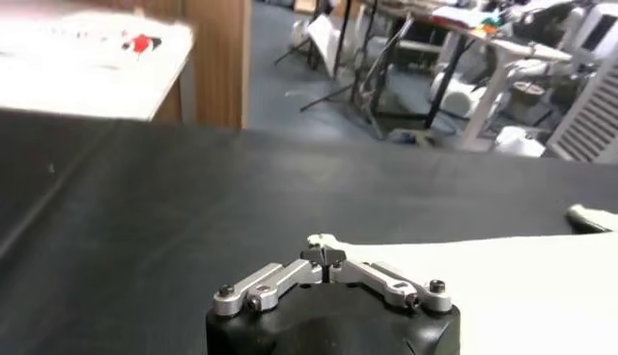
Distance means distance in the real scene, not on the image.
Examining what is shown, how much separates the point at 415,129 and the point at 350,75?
106.2 cm

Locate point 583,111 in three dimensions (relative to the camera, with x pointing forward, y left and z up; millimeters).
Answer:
(1282, -1120, 274)

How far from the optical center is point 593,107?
1246mm

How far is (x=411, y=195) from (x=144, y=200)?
0.939 feet

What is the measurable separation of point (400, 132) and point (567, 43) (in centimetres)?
102.7

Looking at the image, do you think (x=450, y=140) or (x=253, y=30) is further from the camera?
(x=253, y=30)

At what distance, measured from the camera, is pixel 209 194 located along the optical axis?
1.041ft

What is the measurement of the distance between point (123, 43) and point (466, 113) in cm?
270.1

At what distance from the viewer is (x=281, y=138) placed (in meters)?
0.423

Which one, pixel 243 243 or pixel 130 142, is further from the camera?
pixel 130 142

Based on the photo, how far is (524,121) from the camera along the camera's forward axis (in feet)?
9.144

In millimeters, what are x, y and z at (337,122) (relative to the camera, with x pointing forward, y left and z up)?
(2284, -202, 406)

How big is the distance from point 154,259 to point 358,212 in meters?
0.196

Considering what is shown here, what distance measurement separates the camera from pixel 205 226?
0.285m

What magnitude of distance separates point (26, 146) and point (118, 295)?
0.225m

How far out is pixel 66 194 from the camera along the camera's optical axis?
28.5 cm

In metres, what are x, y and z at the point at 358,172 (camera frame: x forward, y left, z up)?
(0.393, -0.061, 0.008)

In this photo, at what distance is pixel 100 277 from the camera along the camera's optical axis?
0.228 metres

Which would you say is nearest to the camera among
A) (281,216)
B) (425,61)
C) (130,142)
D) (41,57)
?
(281,216)

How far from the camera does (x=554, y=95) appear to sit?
5.573 ft

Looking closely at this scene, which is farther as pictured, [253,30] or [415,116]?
[253,30]

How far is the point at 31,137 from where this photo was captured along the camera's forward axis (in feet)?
1.115

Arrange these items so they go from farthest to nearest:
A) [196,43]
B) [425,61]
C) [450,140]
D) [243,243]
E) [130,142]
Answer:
[425,61] > [450,140] > [196,43] > [130,142] > [243,243]
